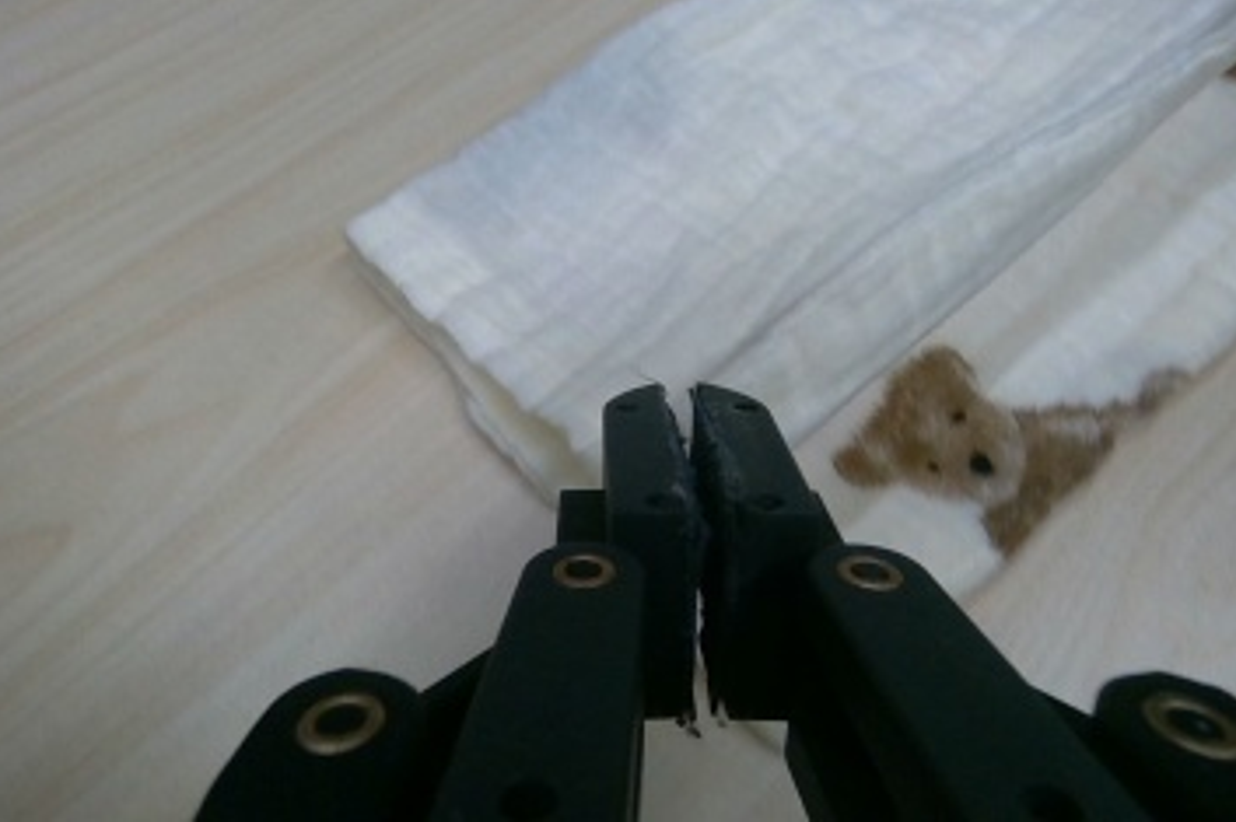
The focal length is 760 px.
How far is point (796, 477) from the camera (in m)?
0.086
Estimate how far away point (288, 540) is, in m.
0.154
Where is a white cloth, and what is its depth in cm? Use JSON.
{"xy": [723, 222], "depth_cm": 18.1}
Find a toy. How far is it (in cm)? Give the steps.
Position in the image: (996, 456)
Edges: (931, 347), (1075, 485)
Size in pixels = sqrt((1075 - 931)^2 + (485 - 347)^2) = 199 px
True size ≈ 3.9 cm
Depth = focal length * true size / size in pixels = 760 * 3.9 / 199 = 14.9 cm
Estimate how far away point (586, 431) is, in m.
0.157
